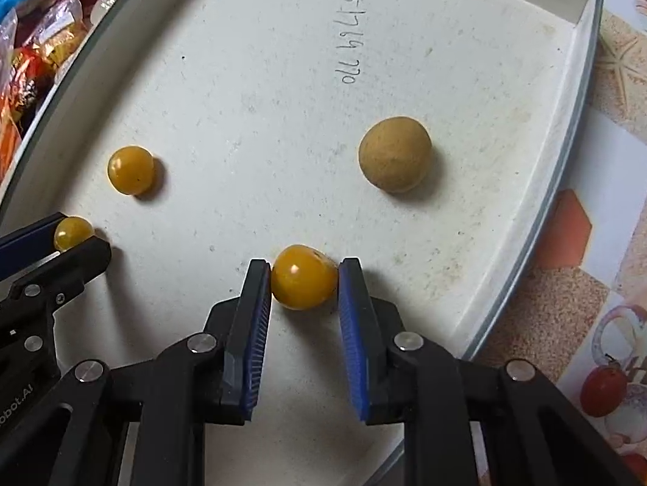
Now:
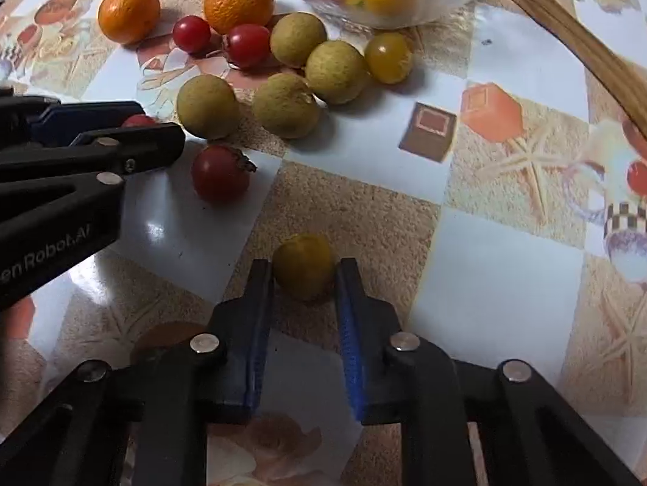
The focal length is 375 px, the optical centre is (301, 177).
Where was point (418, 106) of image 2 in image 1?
out of view
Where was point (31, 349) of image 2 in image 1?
[587, 278]
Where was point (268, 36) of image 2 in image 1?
out of view
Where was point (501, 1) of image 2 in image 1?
out of view
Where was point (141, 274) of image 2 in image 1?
out of view
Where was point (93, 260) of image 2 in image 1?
out of view
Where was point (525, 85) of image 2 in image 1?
out of view
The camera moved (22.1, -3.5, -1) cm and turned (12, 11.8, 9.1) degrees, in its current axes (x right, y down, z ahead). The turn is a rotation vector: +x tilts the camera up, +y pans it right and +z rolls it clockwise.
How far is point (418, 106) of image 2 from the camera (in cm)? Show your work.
In image 1: out of view, so can't triangulate
Estimated depth: about 15.5 cm
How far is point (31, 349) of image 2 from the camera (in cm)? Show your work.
In image 1: (587, 278)
Lens distortion: too large to triangulate
Estimated depth: about 13.1 cm
